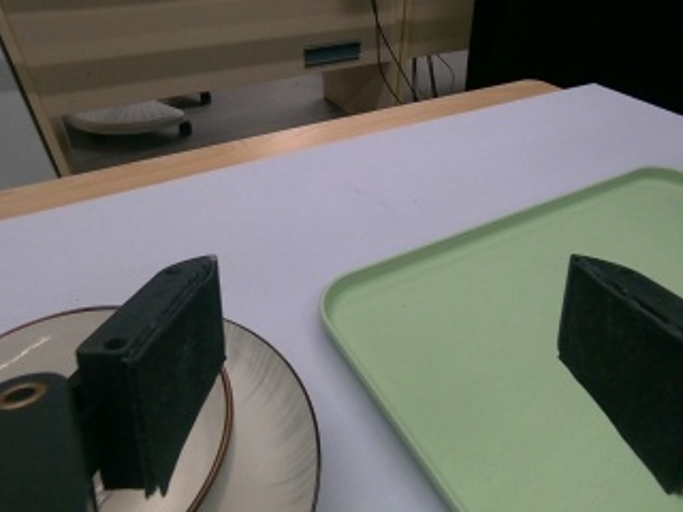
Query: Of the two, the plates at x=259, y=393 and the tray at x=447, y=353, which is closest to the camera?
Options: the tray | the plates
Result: the plates
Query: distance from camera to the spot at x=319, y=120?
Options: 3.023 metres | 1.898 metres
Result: 1.898 metres
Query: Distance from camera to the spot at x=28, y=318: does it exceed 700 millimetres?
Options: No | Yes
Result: No
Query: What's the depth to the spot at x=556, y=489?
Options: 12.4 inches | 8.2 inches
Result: 8.2 inches
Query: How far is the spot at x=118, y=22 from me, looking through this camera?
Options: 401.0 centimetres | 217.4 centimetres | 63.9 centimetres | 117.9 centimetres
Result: 117.9 centimetres
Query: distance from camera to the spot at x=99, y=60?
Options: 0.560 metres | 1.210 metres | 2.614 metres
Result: 1.210 metres
